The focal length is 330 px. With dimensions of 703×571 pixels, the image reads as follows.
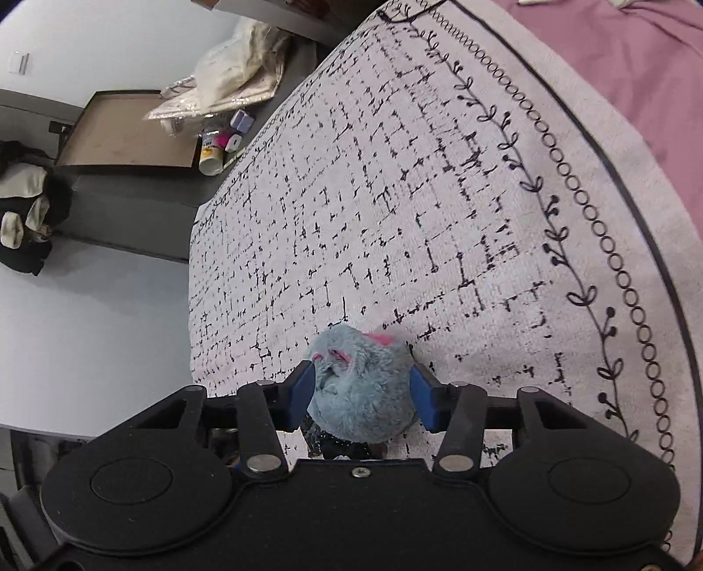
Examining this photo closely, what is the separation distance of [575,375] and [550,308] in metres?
0.043

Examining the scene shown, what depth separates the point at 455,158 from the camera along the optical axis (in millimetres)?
226

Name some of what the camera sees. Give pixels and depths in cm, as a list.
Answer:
- flat brown tray [128, 132]: 64.9 cm
- pale plastic bag [237, 70]: 53.9 cm

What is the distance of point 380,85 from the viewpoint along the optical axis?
0.291m

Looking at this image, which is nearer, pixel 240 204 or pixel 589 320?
pixel 589 320

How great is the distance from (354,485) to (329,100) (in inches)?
15.84

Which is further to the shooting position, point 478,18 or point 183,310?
point 183,310

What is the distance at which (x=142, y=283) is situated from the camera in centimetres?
138.6

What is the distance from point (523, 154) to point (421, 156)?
3.38 inches

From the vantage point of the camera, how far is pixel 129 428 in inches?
2.26

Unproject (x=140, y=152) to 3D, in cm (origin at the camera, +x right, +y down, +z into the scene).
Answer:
(-55.6, -34.7, 63.7)

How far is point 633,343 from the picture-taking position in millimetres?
135

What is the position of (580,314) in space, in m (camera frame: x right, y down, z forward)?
(0.125, 0.014, 0.157)

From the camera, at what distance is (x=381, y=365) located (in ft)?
0.620

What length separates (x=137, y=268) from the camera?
4.566ft

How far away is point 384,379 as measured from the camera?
0.612ft

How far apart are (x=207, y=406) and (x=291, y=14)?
0.605 m

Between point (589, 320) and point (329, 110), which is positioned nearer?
point (589, 320)
